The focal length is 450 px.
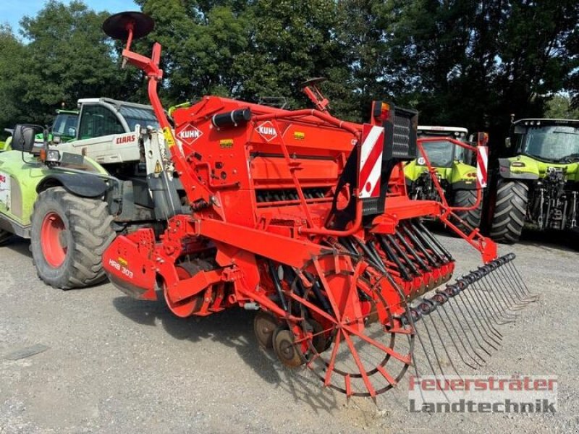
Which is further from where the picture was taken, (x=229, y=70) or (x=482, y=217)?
(x=229, y=70)

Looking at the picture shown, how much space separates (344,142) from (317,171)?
490mm

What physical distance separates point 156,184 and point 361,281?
8.09 feet

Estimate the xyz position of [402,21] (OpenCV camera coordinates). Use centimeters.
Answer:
(389, -673, 1562)

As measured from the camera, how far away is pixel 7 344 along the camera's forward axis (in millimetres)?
3615

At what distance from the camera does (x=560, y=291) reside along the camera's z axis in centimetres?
520

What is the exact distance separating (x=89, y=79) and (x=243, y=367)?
72.1 feet

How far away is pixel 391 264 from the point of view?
368 cm

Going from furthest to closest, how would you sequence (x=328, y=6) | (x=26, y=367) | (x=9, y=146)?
(x=328, y=6) → (x=9, y=146) → (x=26, y=367)

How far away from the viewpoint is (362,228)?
302cm

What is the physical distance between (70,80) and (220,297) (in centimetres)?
2235

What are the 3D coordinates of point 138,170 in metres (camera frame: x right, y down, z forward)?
(-1.86, -0.58, 5.60)

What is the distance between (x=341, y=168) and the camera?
445 cm

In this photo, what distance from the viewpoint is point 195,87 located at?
60.6ft

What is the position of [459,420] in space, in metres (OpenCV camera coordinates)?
(1.02, 1.22, 2.72)

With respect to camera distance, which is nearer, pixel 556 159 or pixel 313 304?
pixel 313 304

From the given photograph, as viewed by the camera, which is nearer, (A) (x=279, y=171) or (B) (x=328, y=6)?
(A) (x=279, y=171)

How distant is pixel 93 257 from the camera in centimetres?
466

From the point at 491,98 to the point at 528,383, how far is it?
12.7 meters

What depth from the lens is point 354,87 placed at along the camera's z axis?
17156 mm

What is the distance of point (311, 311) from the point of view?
2.92 meters

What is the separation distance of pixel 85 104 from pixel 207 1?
16.5 metres

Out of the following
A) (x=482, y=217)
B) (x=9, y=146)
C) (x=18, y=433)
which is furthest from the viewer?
(x=482, y=217)
